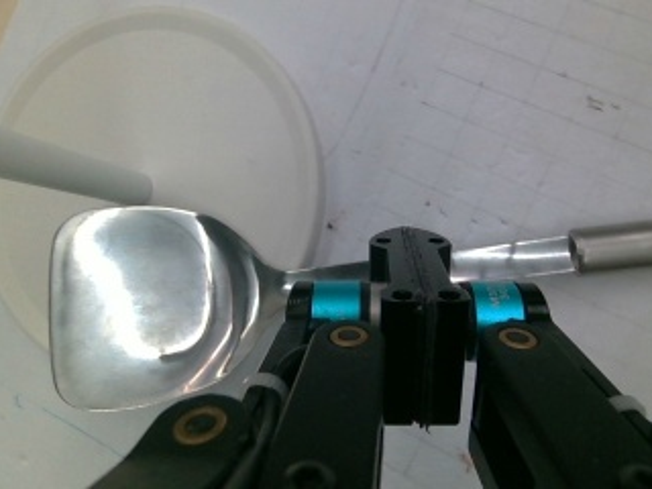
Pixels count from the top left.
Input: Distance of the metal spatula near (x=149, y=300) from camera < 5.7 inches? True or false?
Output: False
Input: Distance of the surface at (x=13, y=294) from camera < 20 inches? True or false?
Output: True
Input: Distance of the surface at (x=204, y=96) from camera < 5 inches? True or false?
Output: False
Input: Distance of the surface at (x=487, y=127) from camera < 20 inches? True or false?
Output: True
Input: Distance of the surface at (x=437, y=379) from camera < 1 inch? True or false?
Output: False
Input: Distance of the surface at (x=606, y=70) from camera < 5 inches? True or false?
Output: False
